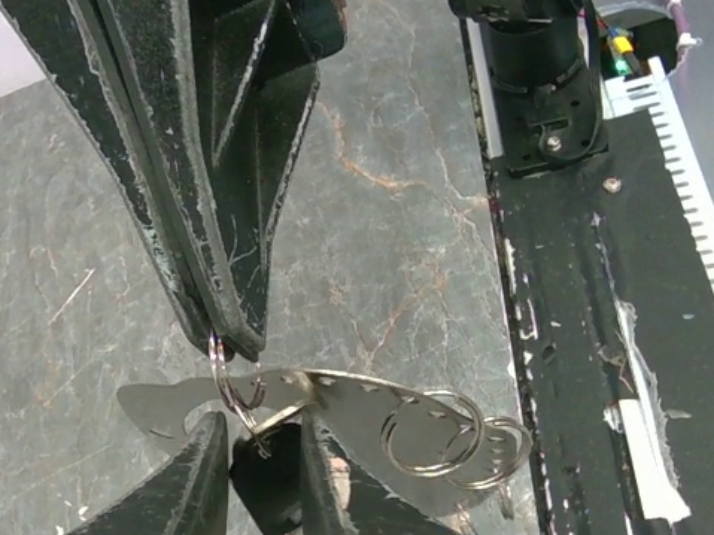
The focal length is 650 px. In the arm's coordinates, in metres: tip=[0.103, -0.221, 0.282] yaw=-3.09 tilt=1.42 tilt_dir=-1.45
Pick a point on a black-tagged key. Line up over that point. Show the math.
Black-tagged key: pixel (263, 476)
Spot straight below the gripper: (262, 425)
Gap right in the image: about -0.002 m
Gap up in the image: about -0.011 m
Image right, in the arm's axes = (cos(yaw), sin(yaw)) = (cos(-3.09), sin(-3.09)) = (-0.999, -0.052)
Image up, in the arm's axes = (-sin(yaw), cos(yaw)) = (0.052, -0.999)
Move = gap right * image right + gap up * image up = -0.002 * (-0.999, -0.052) + (-0.011) * (0.052, -0.999) = (0.001, 0.011) m
Target = tip + move = (0.103, -0.221) + (0.001, 0.011) = (0.104, -0.210) m
Distance to move = sqrt(0.001^2 + 0.011^2) = 0.011 m
Lined up already (within 0.02 m)? 0.011 < 0.02, so yes
